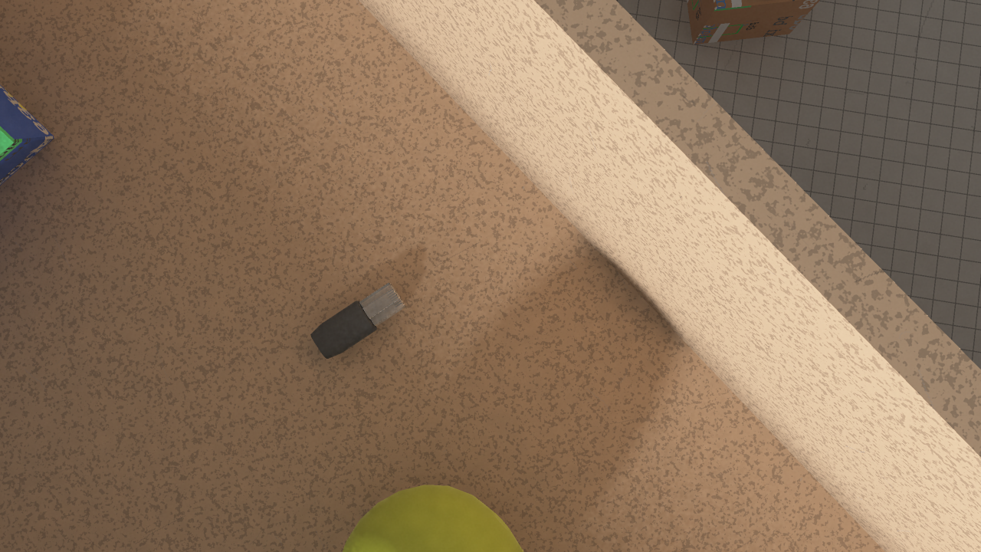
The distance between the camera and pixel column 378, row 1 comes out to 33.6 centimetres.
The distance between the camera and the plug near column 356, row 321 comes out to 34.2 centimetres.
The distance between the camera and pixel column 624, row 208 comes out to 27.0 centimetres.
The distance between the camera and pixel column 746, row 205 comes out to 18.9 centimetres.
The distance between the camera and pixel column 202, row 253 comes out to 35.8 centimetres.
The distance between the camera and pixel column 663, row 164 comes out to 20.7 centimetres.
